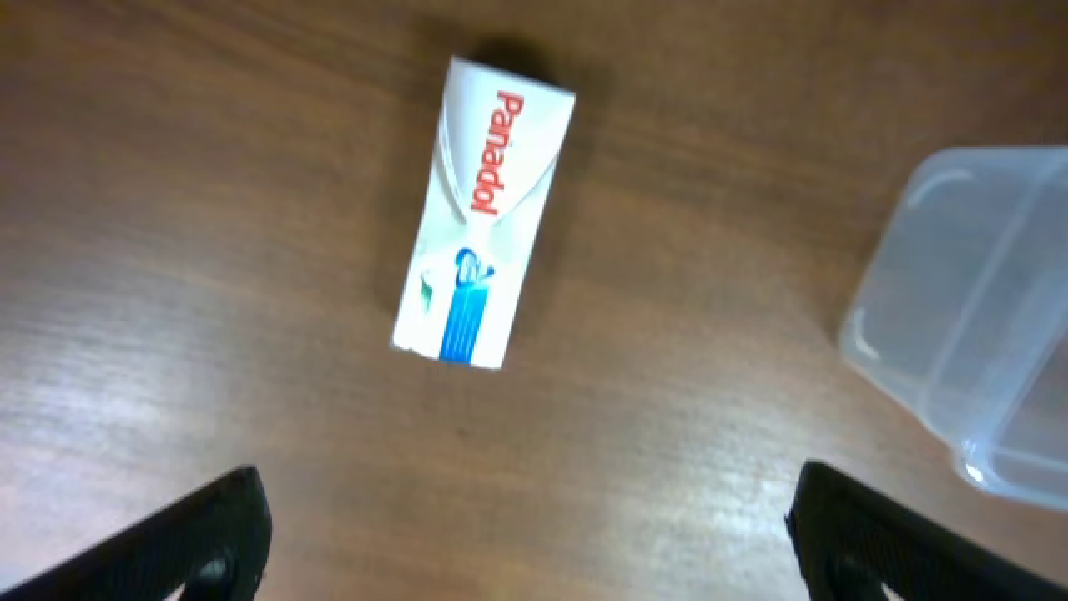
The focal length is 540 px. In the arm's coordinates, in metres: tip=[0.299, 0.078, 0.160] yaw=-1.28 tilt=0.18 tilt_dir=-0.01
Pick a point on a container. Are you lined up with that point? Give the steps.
Container: pixel (952, 336)
Where the gripper would land: (515, 287)
Gap right in the picture ≈ 0.164 m
Gap up in the picture ≈ -0.009 m
Picture right, in the arm's axes = (cos(yaw), sin(yaw)) = (cos(-1.28), sin(-1.28)) = (0.287, -0.958)
Picture up, in the arm's axes = (-sin(yaw), cos(yaw)) = (0.958, 0.287)
Move = gap right × picture right + gap up × picture up = 0.164 × (0.287, -0.958) + (-0.009) × (0.958, 0.287) = (0.038, -0.160) m
Goal = tip + move = (0.299, 0.078) + (0.038, -0.160) = (0.337, -0.082) m
Length of the move = √(0.038² + (-0.160)²) = 0.164 m
Lined up (within 0.02 m)? 0.164 ≥ 0.02, so no
